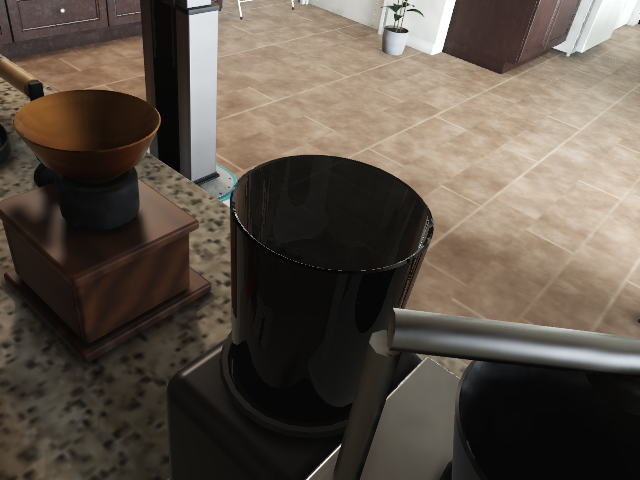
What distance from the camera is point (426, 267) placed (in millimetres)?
2259

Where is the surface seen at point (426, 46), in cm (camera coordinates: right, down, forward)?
(82.3, -149.5, 434.2)

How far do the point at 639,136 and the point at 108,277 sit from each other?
3.877m

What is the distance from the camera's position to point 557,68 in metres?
4.504

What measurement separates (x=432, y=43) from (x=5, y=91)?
378.8 centimetres

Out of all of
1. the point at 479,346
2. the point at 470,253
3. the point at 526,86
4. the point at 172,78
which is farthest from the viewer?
the point at 526,86

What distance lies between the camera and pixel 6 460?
0.491 meters

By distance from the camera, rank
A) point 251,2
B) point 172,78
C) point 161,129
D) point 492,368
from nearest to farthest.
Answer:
point 492,368, point 172,78, point 161,129, point 251,2

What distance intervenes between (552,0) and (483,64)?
2.040ft

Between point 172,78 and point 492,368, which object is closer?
point 492,368

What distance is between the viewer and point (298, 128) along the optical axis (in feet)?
10.084

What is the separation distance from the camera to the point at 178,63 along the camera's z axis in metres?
1.787

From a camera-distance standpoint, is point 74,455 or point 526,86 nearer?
point 74,455

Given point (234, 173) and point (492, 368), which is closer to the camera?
point (492, 368)

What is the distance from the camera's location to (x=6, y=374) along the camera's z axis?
0.560m

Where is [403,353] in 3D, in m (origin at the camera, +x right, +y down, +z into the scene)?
(0.059, 0.080, 0.396)

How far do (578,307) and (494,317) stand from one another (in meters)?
0.378

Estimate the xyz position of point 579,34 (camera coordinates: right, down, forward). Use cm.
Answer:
(215.3, -170.5, 466.3)

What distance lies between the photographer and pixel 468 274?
226.0cm

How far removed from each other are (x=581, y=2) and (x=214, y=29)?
391.8 cm

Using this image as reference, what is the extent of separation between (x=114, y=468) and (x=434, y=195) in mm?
2364

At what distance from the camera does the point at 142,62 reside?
3.501m

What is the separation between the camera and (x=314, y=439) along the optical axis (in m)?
0.333
